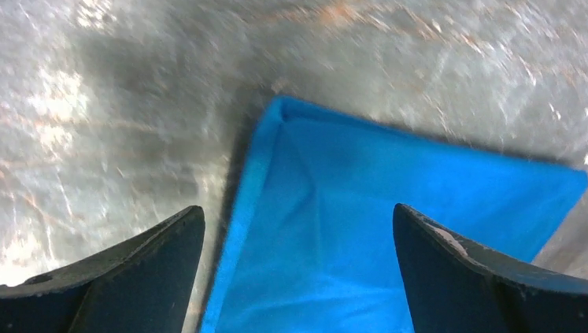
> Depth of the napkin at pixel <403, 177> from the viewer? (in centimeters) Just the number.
19.2
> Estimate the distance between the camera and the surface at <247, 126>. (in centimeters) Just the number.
15.1
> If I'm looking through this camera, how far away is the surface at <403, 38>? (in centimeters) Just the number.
15.4
